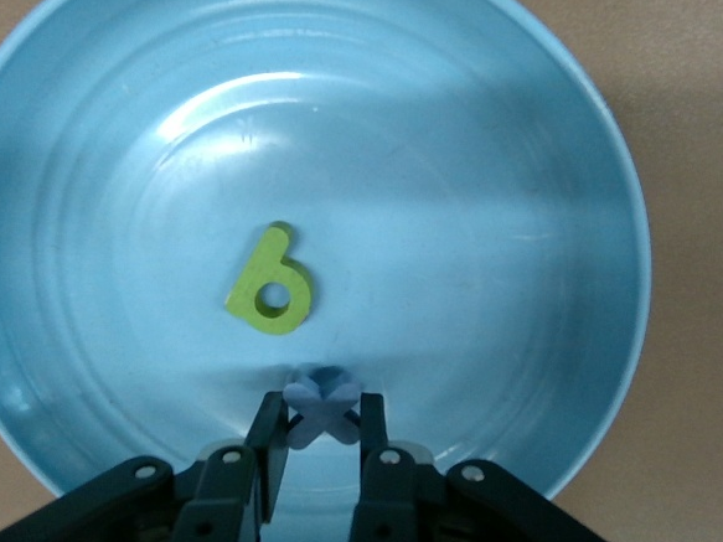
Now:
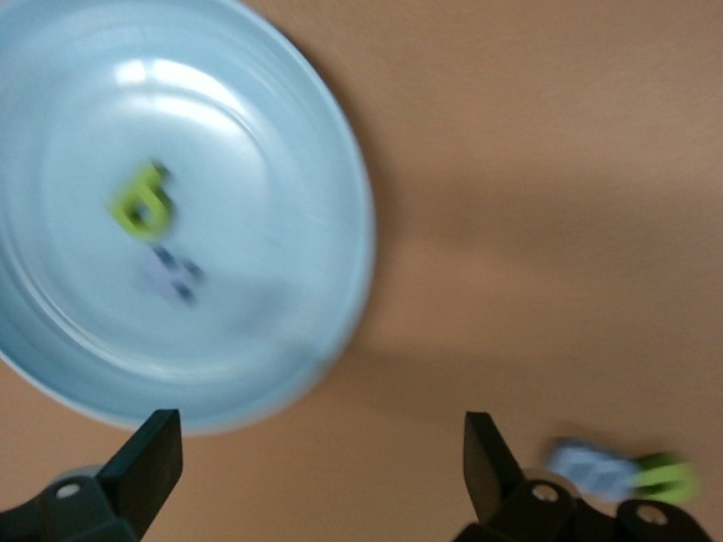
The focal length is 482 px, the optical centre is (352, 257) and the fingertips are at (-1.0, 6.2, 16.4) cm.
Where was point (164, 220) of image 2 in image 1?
[307, 297]
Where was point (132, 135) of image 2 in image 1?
[233, 195]
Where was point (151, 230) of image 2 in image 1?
[292, 315]
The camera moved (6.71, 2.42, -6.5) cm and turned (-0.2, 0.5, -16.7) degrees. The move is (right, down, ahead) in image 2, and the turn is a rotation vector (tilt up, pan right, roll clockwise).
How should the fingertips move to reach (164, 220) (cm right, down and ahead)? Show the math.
Match in image 1: (307, 297)
Lens distortion: small
Corrected for the turn = (307, 297) rotated by (0.2, -0.5, 16.7) degrees = (293, 280)
Disparity in x = 293 − 164 = 129 px
Pixels from centre = 293 − 352 = -59 px
Depth = (focal length × move right − pixels from centre × move ahead) ÷ disparity = (482 × 6.71 − (-59) × (-6.5)) ÷ 129 = (3234.22 − 383.5) ÷ 129 = 2850.72 ÷ 129 = 22.1 cm
Right of the camera = (x − centre x) × depth ÷ focal length = (164 − 352) × 22.1 ÷ 482 = -8.6 cm
Down from the camera = (y − centre y) × depth ÷ focal length = (220 − 257) × 22.1 ÷ 482 = -1.7 cm
Offset = (right, down, depth) − fingertips = (-8.6, -1.7, 22.1) − (-1.0, 6.2, 16.4) = (-7.6, -7.9, 5.7) cm
Between the fingers? no
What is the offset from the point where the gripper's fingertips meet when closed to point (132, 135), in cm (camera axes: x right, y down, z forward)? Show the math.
Match in image 1: (233, 195)
Lens distortion: small
Corrected for the turn = (233, 195) rotated by (0.2, -0.5, 16.7) degrees = (252, 161)
Disparity in x = 252 − 132 = 120 px
Pixels from centre = 252 − 352 = -100 px
Depth = (focal length × move right − pixels from centre × move ahead) ÷ disparity = (482 × 6.71 − (-100) × (-6.5)) ÷ 120 = (3234.22 − 650) ÷ 120 = 2584.22 ÷ 120 = 21.5 cm
Right of the camera = (x − centre x) × depth ÷ focal length = (132 − 352) × 21.5 ÷ 482 = -9.8 cm
Down from the camera = (y − centre y) × depth ÷ focal length = (135 − 257) × 21.5 ÷ 482 = -5.4 cm
Offset = (right, down, depth) − fingertips = (-9.8, -5.4, 21.5) − (-1.0, 6.2, 16.4) = (-8.8, -11.6, 5.1) cm
Between the fingers? no
